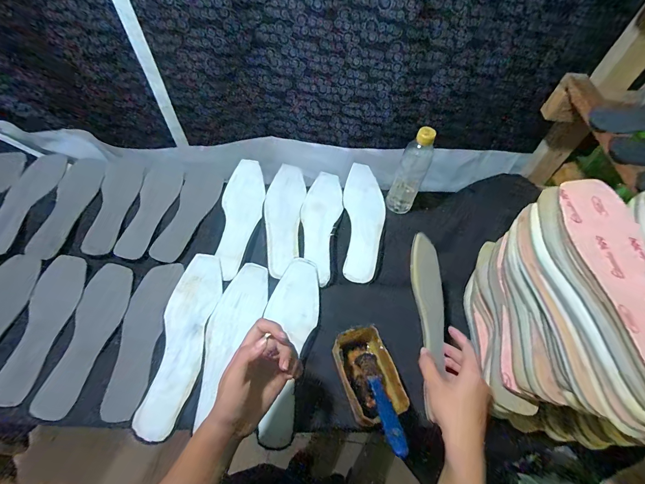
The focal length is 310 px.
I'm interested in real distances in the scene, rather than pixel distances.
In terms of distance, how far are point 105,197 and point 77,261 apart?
0.150 meters

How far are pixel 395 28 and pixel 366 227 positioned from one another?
1.248ft

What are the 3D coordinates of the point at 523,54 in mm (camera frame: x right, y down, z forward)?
(401, -373, 623)

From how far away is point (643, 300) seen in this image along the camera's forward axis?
292 mm

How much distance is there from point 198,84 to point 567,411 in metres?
0.869

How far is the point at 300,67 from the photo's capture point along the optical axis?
67.0 cm

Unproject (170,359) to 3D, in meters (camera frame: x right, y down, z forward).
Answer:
(-0.236, 0.182, 0.484)

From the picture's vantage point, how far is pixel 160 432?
439mm

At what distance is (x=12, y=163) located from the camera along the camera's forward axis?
2.246 feet

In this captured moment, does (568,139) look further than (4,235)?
Yes

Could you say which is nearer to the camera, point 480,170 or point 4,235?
point 4,235

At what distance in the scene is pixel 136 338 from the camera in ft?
1.665

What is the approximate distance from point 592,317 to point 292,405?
0.377 m

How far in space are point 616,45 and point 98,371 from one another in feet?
3.445

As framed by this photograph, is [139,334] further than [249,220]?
No

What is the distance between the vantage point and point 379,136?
774mm

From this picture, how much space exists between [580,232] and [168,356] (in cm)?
56.5

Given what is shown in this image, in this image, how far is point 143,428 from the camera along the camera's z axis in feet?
1.440

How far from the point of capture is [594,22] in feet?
1.843

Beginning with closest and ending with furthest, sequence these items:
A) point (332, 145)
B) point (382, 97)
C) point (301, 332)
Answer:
1. point (301, 332)
2. point (382, 97)
3. point (332, 145)

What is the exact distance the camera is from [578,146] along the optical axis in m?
0.717

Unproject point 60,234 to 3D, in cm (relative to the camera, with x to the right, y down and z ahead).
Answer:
(-51.4, -1.4, 61.4)

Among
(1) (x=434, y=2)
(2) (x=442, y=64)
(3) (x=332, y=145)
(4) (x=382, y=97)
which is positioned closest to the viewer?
(1) (x=434, y=2)
